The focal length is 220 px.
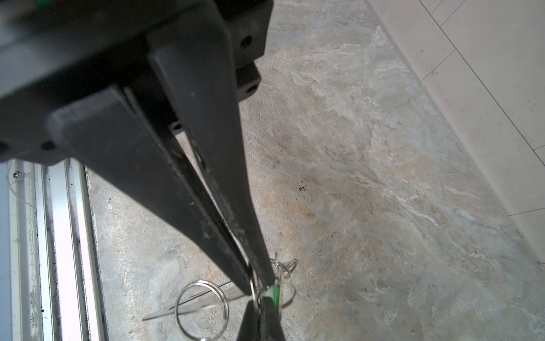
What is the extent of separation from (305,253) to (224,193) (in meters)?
0.313

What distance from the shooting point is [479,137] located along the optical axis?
1.671 ft

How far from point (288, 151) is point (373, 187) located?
0.170 meters

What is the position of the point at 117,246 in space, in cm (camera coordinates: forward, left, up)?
(28.7, 22.0, -10.1)

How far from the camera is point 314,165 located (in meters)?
0.410

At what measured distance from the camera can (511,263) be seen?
0.427 meters

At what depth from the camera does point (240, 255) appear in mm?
72

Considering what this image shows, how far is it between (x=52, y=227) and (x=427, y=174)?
642 mm

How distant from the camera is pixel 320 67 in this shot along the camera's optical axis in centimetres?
51.2

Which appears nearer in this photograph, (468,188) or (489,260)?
(489,260)

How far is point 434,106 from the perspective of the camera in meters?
0.547

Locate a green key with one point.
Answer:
[276,295]

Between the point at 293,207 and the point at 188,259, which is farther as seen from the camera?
the point at 293,207

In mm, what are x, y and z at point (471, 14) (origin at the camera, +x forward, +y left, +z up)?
(488, -387, 283)

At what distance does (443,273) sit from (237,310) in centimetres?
35.3

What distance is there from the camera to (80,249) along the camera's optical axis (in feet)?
0.896

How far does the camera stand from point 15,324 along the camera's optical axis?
0.225 m
